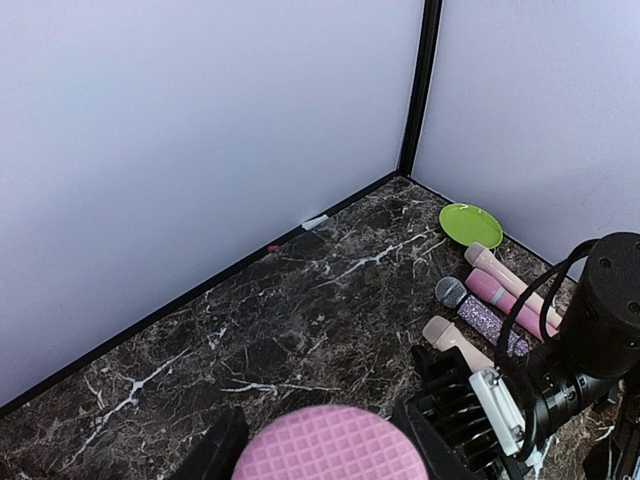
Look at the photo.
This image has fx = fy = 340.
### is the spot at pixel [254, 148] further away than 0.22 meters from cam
yes

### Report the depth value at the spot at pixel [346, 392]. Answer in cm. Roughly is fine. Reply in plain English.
Along the camera's viewing axis, the spot at pixel [346, 392] is 45 centimeters out.

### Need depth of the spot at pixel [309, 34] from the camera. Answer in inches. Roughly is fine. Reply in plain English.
The distance from the camera to the spot at pixel [309, 34] is 19 inches.

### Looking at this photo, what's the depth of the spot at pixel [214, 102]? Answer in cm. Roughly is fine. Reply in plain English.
Looking through the camera, the spot at pixel [214, 102] is about 44 centimeters away.

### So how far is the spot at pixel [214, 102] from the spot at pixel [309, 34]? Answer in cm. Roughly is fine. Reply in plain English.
The spot at pixel [214, 102] and the spot at pixel [309, 34] are 19 centimeters apart.

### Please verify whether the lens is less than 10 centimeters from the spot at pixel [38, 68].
no

